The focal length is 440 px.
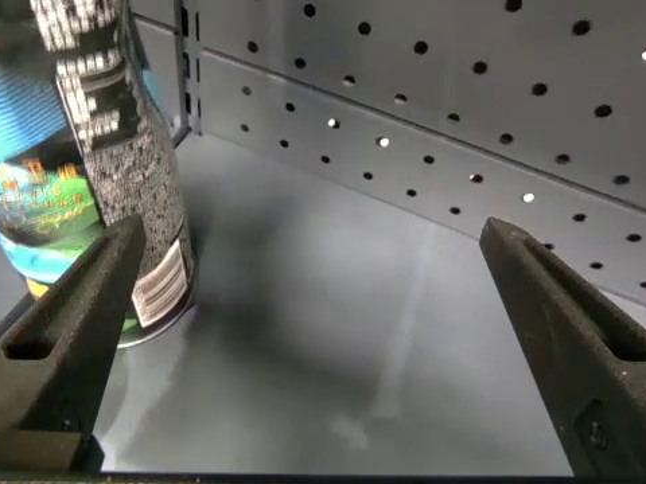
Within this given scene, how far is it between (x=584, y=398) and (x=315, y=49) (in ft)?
0.554

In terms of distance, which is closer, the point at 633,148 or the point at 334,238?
the point at 633,148

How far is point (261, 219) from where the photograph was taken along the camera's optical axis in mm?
233

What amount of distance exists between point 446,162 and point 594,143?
0.192 feet

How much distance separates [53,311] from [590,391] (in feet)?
0.335

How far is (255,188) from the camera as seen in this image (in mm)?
242

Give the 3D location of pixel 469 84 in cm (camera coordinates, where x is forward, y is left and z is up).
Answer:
(18.5, -5.9, 6.5)

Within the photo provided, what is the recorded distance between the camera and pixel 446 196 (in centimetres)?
23.0

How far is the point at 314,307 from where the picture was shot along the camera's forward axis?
0.695 feet

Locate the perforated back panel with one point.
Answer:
(462,109)

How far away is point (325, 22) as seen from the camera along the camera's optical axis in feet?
0.615

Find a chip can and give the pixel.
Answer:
(80, 160)

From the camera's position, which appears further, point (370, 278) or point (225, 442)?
point (370, 278)

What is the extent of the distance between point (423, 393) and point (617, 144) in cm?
12.8

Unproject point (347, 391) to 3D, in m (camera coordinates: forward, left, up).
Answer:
(0.193, -0.010, -0.065)

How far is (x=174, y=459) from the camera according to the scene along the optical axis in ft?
0.537

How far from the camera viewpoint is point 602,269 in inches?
8.89

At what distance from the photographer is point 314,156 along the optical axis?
0.241 meters
